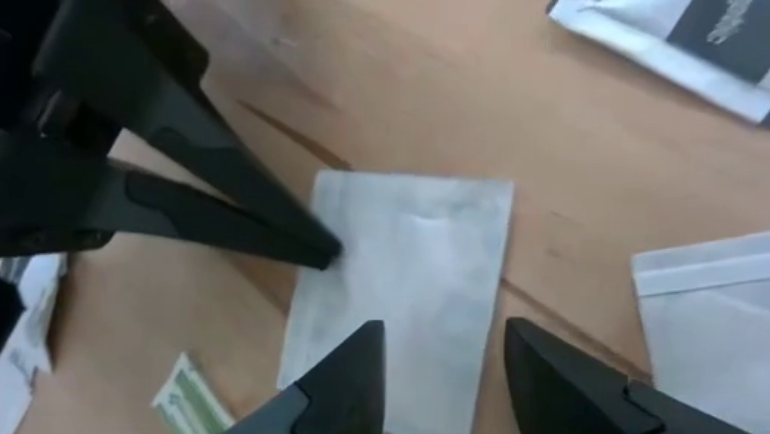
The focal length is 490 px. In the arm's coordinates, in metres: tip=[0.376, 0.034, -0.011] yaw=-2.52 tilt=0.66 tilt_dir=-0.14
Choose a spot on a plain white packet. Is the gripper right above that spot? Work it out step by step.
Plain white packet: pixel (419, 224)
Spot straight below the gripper: (459, 347)
Offset right in the picture ≈ -0.010 m
Offset up in the picture ≈ 0.028 m
Picture right, in the arm's axes = (cos(yaw), sin(yaw)) = (cos(-2.52), sin(-2.52)) = (-0.813, -0.582)
Picture up, in the arm's axes = (-sin(yaw), cos(yaw)) = (0.582, -0.813)
Move = offset right * picture right + offset up * picture up = -0.010 * (-0.813, -0.582) + 0.028 * (0.582, -0.813) = (0.024, -0.017) m
New position = tip + move = (0.376, 0.034) + (0.024, -0.017) = (0.400, 0.017) m
Length of the move = sqrt(0.024^2 + (-0.017)^2) = 0.029 m
Lined up (within 0.02 m)? 0.029 >= 0.02, so no
